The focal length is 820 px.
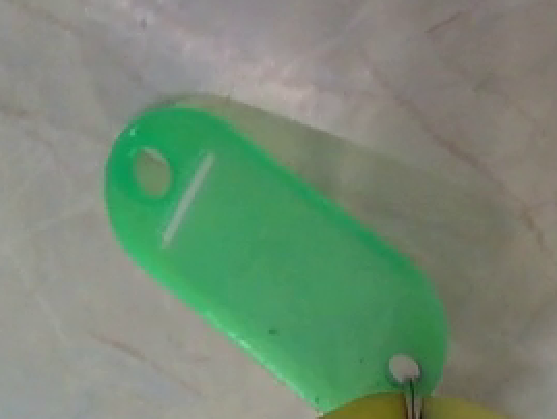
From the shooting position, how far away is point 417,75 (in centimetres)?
9.0

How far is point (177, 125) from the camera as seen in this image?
4.05 inches

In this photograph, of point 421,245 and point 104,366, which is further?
point 104,366

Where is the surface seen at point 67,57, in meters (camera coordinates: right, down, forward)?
(-0.026, -0.019, 0.103)

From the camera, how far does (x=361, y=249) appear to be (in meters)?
0.103

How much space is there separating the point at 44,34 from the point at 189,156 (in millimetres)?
23

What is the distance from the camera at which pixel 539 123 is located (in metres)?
0.089

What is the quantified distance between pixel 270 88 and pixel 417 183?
0.83 inches

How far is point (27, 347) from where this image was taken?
0.131m

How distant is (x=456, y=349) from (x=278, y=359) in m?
0.024

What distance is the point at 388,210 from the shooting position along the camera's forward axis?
0.100 metres

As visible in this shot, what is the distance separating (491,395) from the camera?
11.1 centimetres

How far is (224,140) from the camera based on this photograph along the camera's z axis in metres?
0.102

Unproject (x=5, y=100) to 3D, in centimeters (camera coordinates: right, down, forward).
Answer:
(-3.5, -1.4, 10.9)

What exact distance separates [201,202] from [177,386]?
34mm

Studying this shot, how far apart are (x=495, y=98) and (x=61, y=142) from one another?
2.22 inches

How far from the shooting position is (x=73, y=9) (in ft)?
0.326

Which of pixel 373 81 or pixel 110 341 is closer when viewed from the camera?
pixel 373 81

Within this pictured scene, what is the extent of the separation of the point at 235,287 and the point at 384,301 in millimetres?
20

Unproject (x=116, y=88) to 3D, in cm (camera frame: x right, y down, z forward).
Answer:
(-2.0, -1.5, 10.3)
